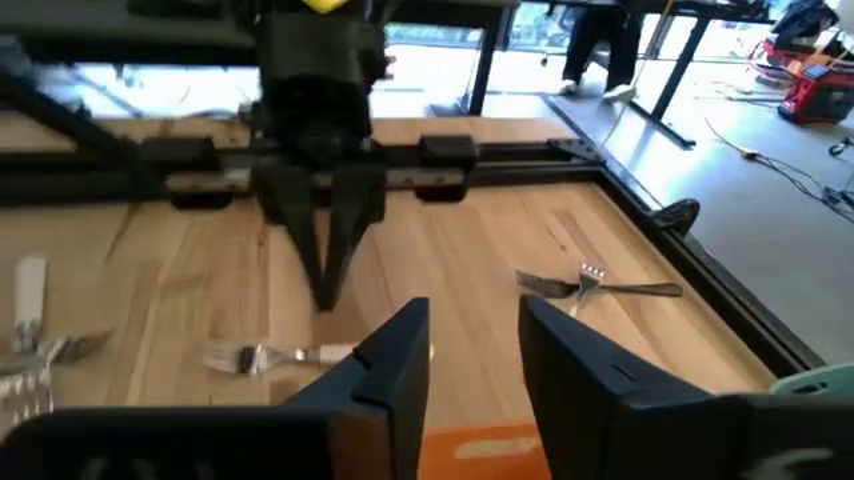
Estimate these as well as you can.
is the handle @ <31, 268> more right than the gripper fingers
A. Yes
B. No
B

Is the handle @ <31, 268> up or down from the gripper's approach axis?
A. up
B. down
B

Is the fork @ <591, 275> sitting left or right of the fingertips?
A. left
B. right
B

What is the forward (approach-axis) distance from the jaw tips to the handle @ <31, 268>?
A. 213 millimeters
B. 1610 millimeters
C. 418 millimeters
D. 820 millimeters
A

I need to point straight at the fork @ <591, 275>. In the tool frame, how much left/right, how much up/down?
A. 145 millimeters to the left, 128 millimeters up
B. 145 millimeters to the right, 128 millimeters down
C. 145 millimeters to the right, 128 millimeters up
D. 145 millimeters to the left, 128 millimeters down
B

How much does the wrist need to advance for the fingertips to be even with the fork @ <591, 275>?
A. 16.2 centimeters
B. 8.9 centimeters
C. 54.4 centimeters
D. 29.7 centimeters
D

